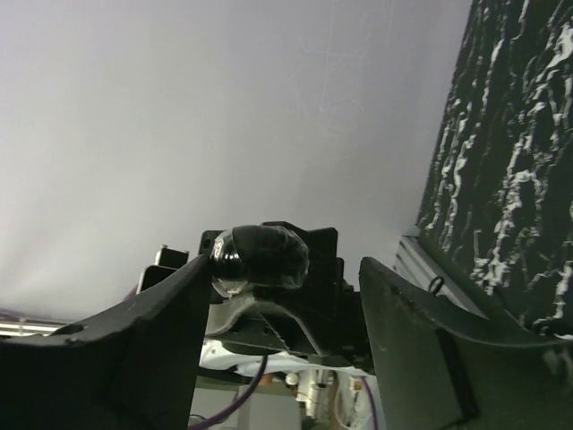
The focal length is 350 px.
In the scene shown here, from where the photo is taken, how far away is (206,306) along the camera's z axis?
0.134 m

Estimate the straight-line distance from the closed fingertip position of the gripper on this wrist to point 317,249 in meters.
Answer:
0.060

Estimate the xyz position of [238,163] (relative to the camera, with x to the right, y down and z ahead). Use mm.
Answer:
(-100, -107, 680)

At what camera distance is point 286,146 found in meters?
0.672

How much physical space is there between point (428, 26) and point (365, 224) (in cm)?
37.9

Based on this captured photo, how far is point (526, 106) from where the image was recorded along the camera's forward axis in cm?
40.9

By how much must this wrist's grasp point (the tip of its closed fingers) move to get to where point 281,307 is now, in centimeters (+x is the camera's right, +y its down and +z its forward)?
(-0.2, 2.2, 1.5)

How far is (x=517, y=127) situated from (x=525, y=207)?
0.101 m

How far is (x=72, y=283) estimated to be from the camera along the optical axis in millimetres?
761

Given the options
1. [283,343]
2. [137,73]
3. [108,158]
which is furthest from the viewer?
[108,158]

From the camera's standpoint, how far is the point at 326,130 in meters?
0.663

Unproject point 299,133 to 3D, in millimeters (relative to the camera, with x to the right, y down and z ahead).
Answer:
(18, -162, 663)

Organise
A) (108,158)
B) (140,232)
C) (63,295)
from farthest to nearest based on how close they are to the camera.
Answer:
(63,295), (140,232), (108,158)

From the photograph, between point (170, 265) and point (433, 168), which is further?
point (433, 168)

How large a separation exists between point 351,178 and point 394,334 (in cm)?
61.3

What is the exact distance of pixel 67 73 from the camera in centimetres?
60.9

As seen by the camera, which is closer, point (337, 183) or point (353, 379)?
point (337, 183)

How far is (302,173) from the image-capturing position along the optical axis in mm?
691

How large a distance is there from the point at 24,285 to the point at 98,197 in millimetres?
282

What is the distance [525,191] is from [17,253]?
2.996ft

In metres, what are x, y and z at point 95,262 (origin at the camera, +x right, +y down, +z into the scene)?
(-0.416, 0.092, 0.744)

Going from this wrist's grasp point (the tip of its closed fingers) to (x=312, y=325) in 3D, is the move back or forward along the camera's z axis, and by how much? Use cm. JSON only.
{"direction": "forward", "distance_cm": 3.3}

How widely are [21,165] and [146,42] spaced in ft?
1.117

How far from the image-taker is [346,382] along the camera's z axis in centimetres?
103.4

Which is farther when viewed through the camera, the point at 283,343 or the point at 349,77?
the point at 349,77

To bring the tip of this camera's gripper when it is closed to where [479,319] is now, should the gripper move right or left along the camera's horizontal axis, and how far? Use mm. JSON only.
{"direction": "right", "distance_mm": 46}

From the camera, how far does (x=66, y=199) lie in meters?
0.692
